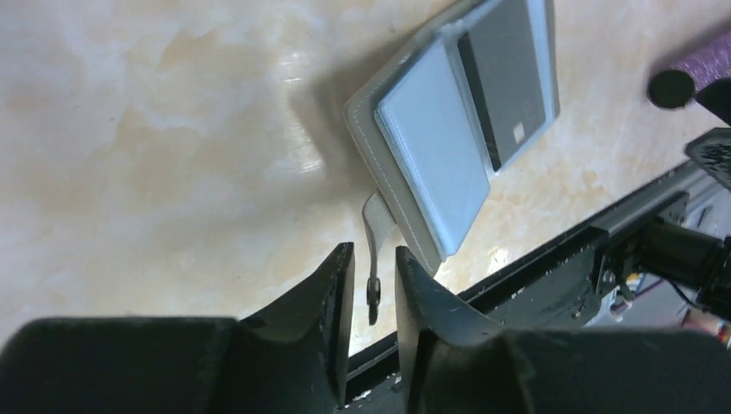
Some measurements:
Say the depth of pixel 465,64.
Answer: 0.183 metres
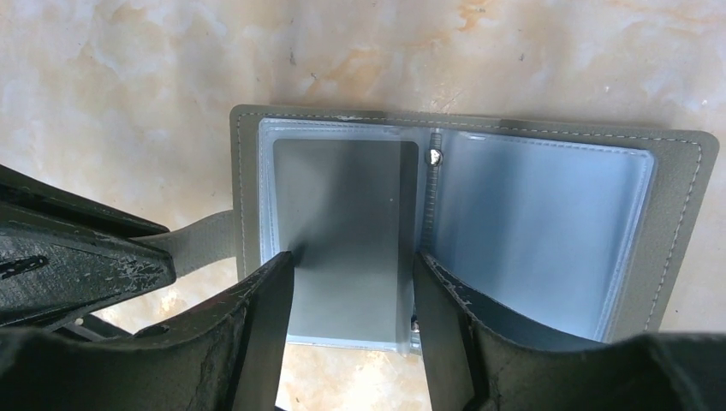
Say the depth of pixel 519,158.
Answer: 0.127 metres
